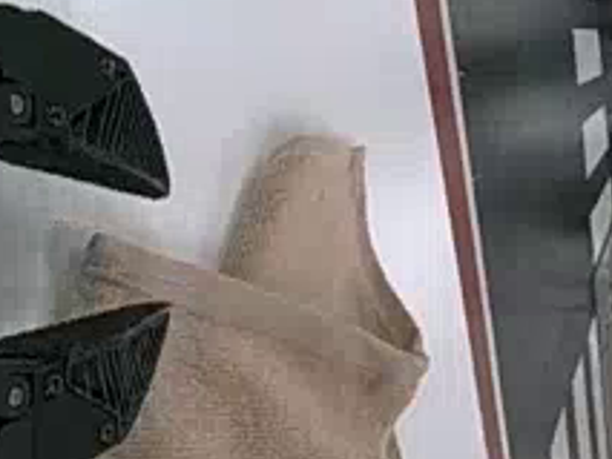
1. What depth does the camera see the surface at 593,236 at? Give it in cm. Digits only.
613.9
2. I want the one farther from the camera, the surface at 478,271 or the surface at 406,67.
surface at 478,271
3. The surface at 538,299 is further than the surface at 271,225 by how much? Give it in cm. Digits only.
381.3
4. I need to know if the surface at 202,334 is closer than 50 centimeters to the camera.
Yes
